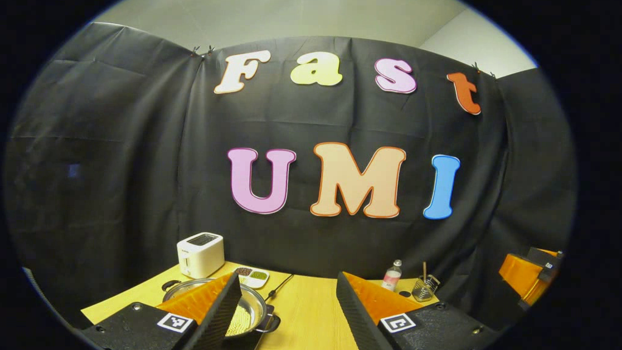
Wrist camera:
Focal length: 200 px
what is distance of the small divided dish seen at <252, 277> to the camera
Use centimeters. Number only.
63.4
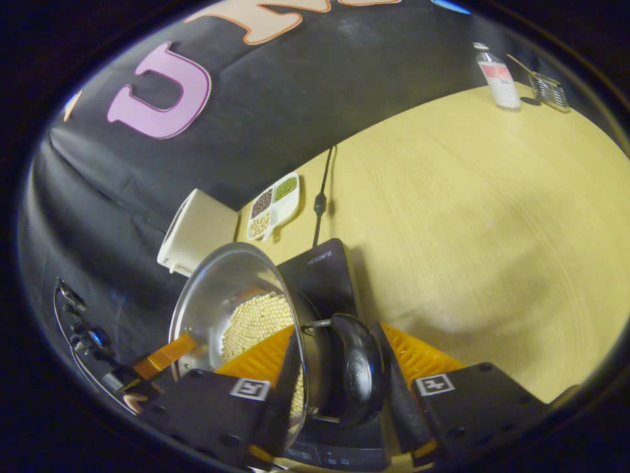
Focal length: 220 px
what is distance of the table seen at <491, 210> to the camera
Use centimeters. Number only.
18.1
